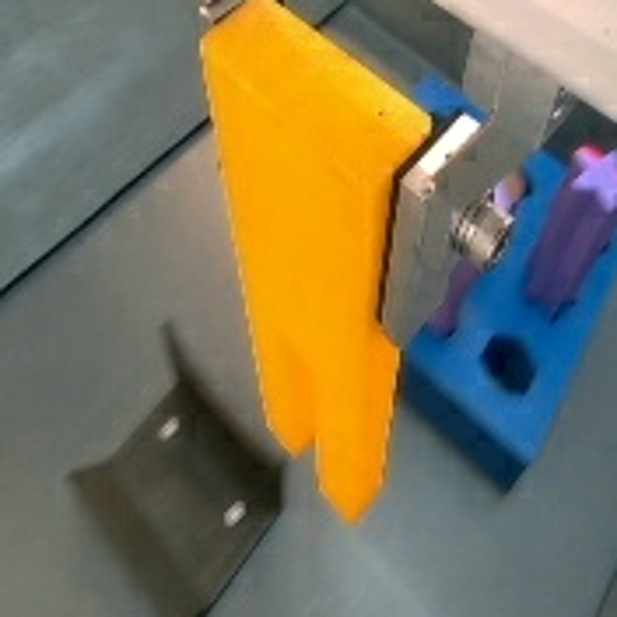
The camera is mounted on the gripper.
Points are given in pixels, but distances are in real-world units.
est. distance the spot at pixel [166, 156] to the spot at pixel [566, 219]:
0.384 metres.
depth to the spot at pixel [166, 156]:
0.572 metres.
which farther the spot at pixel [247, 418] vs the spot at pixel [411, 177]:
The spot at pixel [247, 418].
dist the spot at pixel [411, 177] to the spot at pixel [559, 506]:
0.399 metres.
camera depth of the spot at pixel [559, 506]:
0.433 metres.
